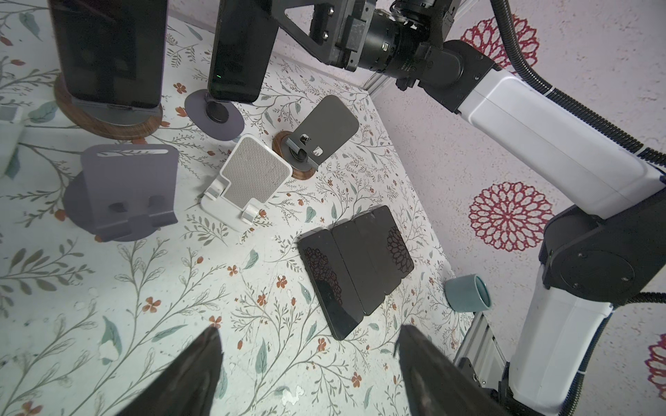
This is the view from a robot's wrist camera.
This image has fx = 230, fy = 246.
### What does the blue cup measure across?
approximately 10 centimeters

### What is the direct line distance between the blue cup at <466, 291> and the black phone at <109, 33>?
approximately 70 centimeters

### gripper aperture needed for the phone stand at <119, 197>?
approximately 10 centimeters

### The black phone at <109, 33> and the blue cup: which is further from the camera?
the blue cup

